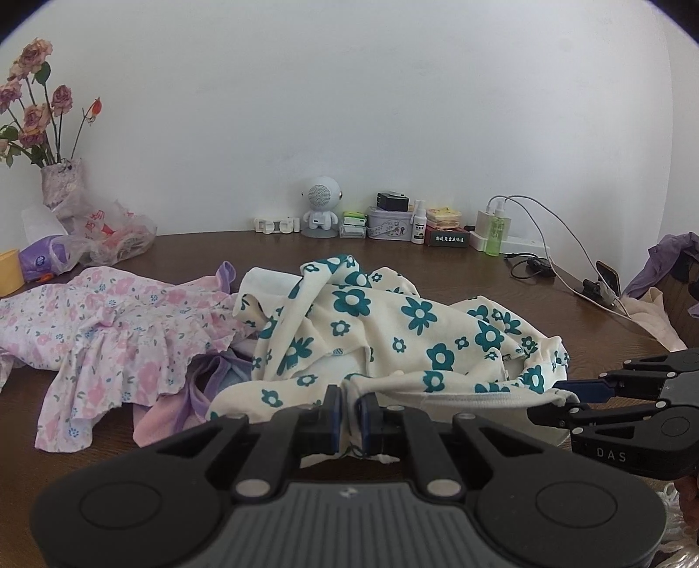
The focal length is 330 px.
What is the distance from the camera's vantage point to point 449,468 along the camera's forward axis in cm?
6.7

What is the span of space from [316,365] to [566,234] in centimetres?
94.4

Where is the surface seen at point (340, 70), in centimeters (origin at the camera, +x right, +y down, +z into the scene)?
(-1.9, -54.3, 56.1)

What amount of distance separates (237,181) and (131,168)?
0.948ft

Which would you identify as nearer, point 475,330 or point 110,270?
point 475,330

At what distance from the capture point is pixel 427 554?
1.65 inches

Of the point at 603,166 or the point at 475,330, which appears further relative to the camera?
the point at 603,166

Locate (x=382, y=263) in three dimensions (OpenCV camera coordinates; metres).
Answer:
(0.058, -0.094, 0.557)

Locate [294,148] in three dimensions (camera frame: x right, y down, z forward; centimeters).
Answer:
(-12.2, -37.6, 64.6)

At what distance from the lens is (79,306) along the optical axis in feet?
0.848

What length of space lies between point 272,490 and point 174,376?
0.211 meters

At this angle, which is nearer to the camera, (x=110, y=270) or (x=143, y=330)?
(x=143, y=330)

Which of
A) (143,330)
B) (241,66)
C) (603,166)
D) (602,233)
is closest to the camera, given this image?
(143,330)

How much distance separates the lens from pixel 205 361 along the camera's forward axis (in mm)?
255

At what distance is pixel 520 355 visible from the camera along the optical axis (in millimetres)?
266

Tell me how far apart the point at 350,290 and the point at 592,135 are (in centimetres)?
98.0

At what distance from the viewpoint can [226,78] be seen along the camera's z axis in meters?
0.537

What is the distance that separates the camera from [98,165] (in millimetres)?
570

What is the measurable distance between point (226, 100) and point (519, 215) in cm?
78.6

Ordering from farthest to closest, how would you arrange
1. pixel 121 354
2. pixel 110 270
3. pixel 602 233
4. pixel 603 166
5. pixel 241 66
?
pixel 602 233 > pixel 603 166 > pixel 241 66 > pixel 110 270 > pixel 121 354

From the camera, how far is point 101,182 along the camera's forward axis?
23.37 inches

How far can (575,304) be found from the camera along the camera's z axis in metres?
0.472

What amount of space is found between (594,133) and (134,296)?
1.167 m
